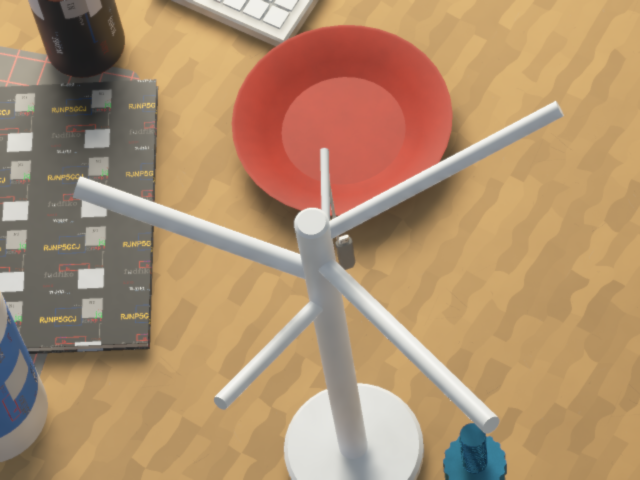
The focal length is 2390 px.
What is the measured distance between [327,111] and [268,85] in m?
0.052

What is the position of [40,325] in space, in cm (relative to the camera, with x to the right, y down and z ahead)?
(-21.6, 6.6, 184.2)

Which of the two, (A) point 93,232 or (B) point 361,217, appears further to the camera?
(A) point 93,232

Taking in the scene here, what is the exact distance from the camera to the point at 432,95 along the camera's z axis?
1902 millimetres

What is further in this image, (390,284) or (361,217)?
(390,284)

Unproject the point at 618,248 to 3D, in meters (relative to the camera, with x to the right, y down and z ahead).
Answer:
(0.230, 0.007, 1.844)

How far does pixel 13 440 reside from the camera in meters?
1.783

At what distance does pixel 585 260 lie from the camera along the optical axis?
1.841 meters

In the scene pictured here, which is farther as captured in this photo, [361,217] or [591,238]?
[591,238]

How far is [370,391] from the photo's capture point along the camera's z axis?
1790mm

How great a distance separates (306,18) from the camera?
196.4 centimetres

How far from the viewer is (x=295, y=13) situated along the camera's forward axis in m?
1.953

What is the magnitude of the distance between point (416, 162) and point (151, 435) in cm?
30.0

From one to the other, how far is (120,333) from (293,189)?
0.178 metres

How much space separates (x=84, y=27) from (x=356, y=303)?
517 millimetres

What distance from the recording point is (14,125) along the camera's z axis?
1.928 meters

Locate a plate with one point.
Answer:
(341, 111)

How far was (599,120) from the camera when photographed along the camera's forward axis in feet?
6.227
